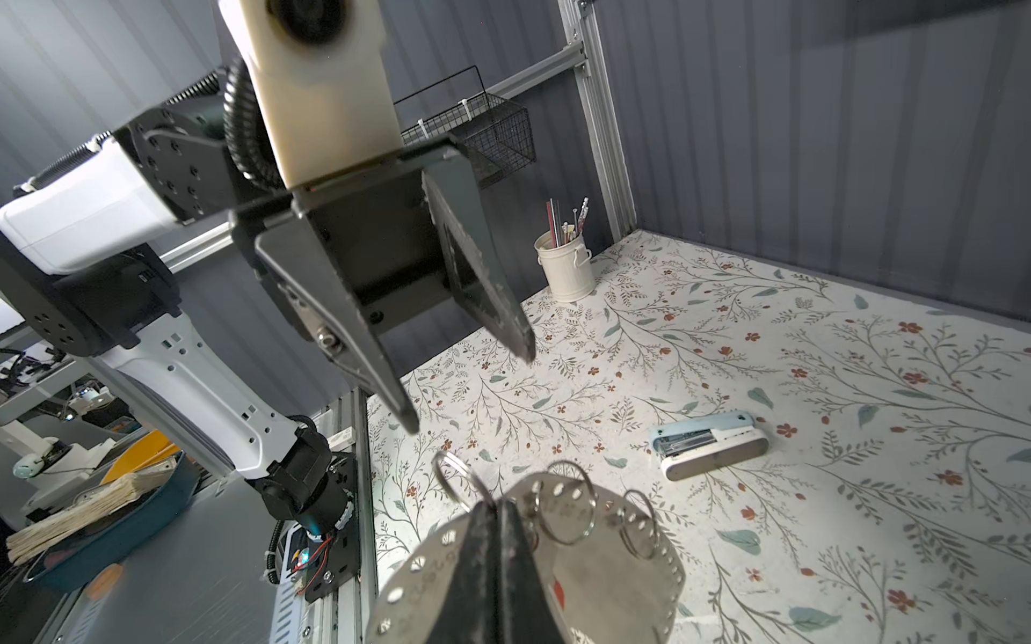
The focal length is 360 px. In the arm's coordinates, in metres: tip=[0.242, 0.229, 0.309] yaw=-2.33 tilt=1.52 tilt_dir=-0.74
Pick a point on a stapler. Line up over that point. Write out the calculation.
Stapler: pixel (696, 446)
Going straight down, the gripper lands at: (492, 520)
Error right in the image ≈ 0.126 m
Error up in the image ≈ 0.202 m
Image right, in the arm's axes = (cos(yaw), sin(yaw)) = (cos(-2.33), sin(-2.33)) = (-0.688, -0.725)
Image up, in the arm's axes = (-sin(yaw), cos(yaw)) = (0.725, -0.688)
Move = error right × image right + error up × image up = 0.126 × (-0.688, -0.725) + 0.202 × (0.725, -0.688) = (0.060, -0.230) m
Target = tip + move = (0.242, 0.229) + (0.060, -0.230) = (0.302, -0.001) m
Distance to move = √(0.060² + (-0.230)²) = 0.238 m
Already lined up (within 0.02 m)? 0.238 ≥ 0.02, so no
